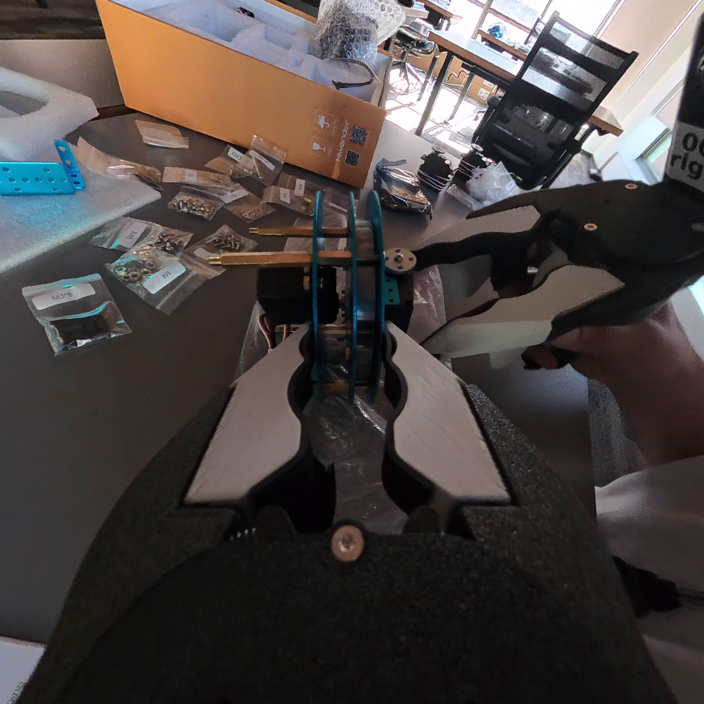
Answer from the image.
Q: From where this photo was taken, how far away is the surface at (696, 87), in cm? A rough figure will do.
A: roughly 12cm
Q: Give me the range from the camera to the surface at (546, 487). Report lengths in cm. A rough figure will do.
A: roughly 6cm
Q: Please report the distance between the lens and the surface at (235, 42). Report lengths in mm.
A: roughly 364mm
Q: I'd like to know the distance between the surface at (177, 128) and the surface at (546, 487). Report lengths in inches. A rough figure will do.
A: roughly 18in
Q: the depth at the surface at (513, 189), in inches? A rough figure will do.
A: roughly 19in
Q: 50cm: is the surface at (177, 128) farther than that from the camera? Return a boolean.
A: false
